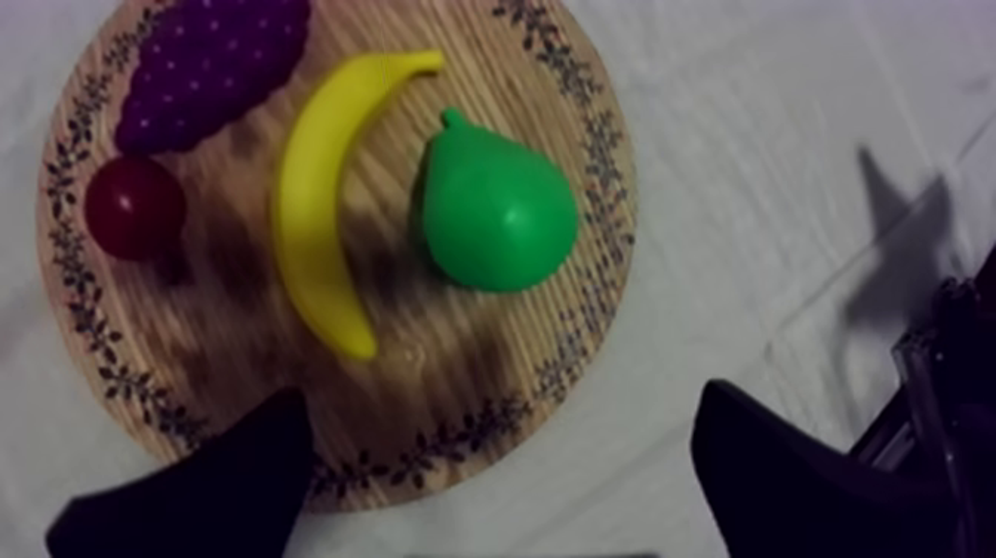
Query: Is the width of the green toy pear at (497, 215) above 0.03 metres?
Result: yes
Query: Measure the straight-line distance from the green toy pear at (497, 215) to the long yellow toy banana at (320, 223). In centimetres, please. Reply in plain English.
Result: The green toy pear at (497, 215) and the long yellow toy banana at (320, 223) sit about 7.8 centimetres from each other.
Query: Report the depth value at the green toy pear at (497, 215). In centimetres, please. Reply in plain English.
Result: The green toy pear at (497, 215) sits 23.8 centimetres from the camera.
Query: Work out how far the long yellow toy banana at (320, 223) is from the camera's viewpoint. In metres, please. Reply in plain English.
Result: Looking through the camera, the long yellow toy banana at (320, 223) is about 0.244 metres away.
